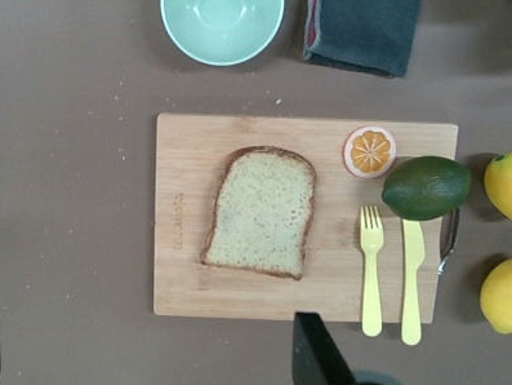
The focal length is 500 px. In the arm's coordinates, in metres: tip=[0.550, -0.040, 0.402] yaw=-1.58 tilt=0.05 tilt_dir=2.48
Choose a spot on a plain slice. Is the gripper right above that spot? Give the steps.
Plain slice: pixel (265, 203)
Where the gripper would land: (181, 140)
Error right in the picture: about 0.091 m
Error up in the picture: about -0.067 m
Picture right, in the arm's axes = (cos(yaw), sin(yaw)) = (cos(-1.58), sin(-1.58)) = (-0.009, -1.000)
Picture up, in the arm's axes = (-sin(yaw), cos(yaw)) = (1.000, -0.009)
Move = error right * picture right + error up * picture up = 0.091 * (-0.009, -1.000) + (-0.067) * (1.000, -0.009) = (-0.068, -0.090) m
New position = tip + move = (0.550, -0.040) + (-0.068, -0.090) = (0.482, -0.130) m
Distance to move = sqrt((-0.068)^2 + (-0.090)^2) = 0.113 m
Lined up (within 0.02 m)? 0.113 >= 0.02, so no
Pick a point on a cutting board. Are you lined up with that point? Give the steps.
Cutting board: pixel (196, 145)
Where the gripper would land: (181, 140)
Error right in the picture: about 0.017 m
Error up in the picture: about -0.006 m
Picture right, in the arm's axes = (cos(yaw), sin(yaw)) = (cos(-1.58), sin(-1.58)) = (-0.009, -1.000)
Picture up, in the arm's axes = (-sin(yaw), cos(yaw)) = (1.000, -0.009)
Move = error right * picture right + error up * picture up = 0.017 * (-0.009, -1.000) + (-0.006) * (1.000, -0.009) = (-0.006, -0.017) m
New position = tip + move = (0.550, -0.040) + (-0.006, -0.017) = (0.544, -0.057) m
Distance to move = sqrt((-0.006)^2 + (-0.017)^2) = 0.018 m
Lined up (within 0.02 m)? 0.018 < 0.02, so yes
